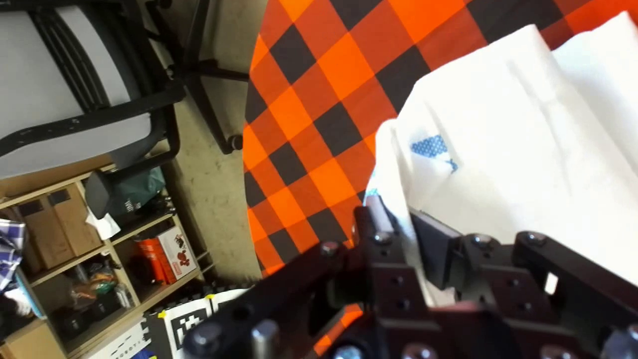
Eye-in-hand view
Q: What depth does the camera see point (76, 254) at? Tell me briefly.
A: The camera sees point (76, 254) at a depth of 161.2 centimetres.
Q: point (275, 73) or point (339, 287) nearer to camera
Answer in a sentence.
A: In this photo, of point (275, 73) and point (339, 287), the one closer to the camera is point (339, 287).
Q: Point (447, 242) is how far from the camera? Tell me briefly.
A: The distance from the camera to point (447, 242) is 12.3 centimetres.
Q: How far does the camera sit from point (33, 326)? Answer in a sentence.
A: Seen from the camera, point (33, 326) lies at a depth of 146.7 centimetres.
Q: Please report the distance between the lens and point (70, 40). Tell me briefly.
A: From the lens, point (70, 40) is about 93.6 centimetres away.
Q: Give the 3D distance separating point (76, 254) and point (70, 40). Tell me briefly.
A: Going straight from point (76, 254) to point (70, 40) covers 105.4 centimetres.
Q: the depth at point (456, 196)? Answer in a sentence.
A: Relative to the camera, point (456, 196) sits at a depth of 17.1 centimetres.
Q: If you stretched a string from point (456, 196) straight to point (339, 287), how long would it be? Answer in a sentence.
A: Taking depth into account, point (456, 196) and point (339, 287) are 8.2 centimetres apart.
